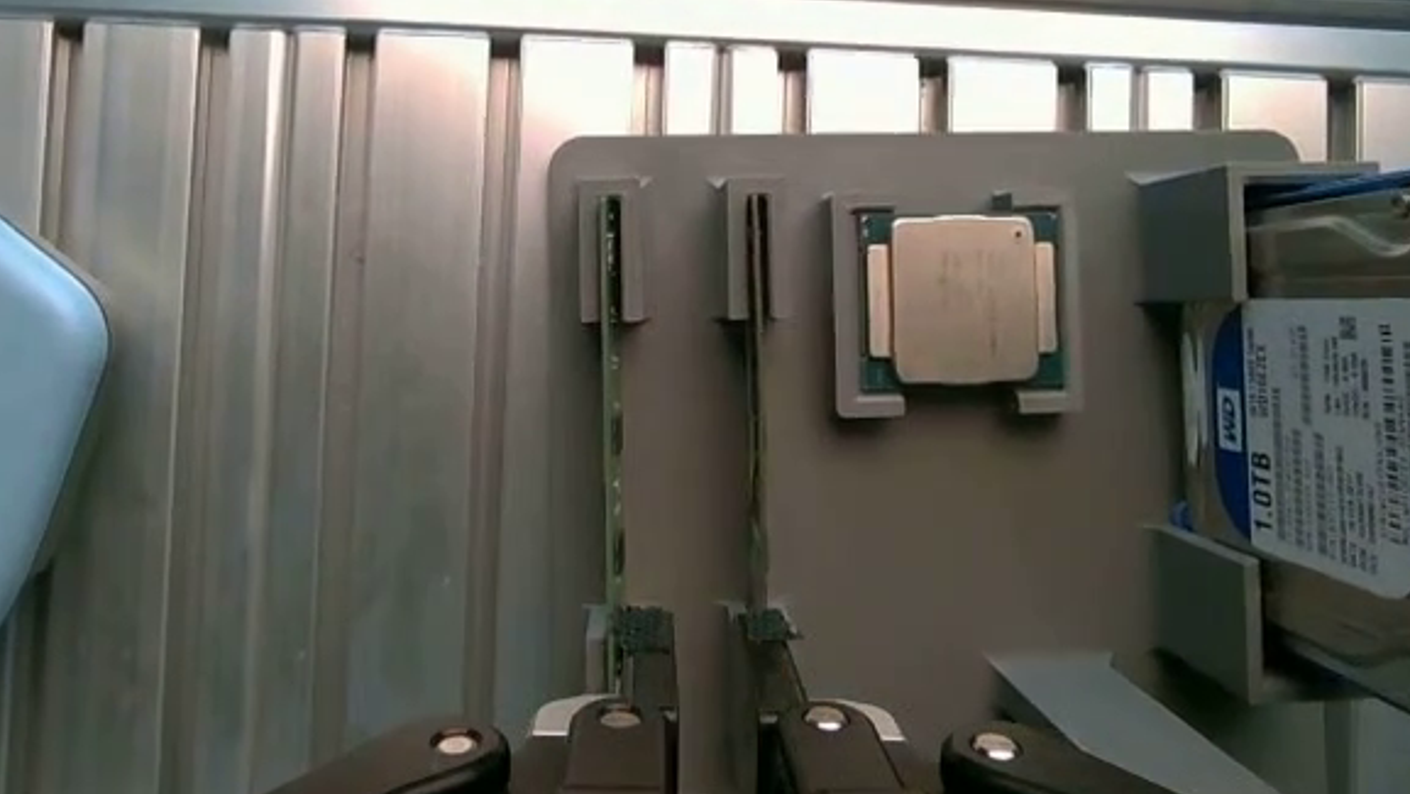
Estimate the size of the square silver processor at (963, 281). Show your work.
Real span ~ 4.2 cm
Edges: (961, 218), (968, 382)
Span in the image = sqrt((968 - 961)**2 + (382 - 218)**2) = 164 px
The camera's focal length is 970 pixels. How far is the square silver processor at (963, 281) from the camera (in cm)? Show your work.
Distance from the camera = focal length * real span / span in the image = 970 * 4.2 / 164 = 24.8 cm
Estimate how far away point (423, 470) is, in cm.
25.7
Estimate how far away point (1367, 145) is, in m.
0.273
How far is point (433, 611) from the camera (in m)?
0.255
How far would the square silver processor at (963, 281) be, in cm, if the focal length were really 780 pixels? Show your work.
Distance from the camera = focal length * real span / span in the image = 780 * 4.2 / 164 = 20.0 cm
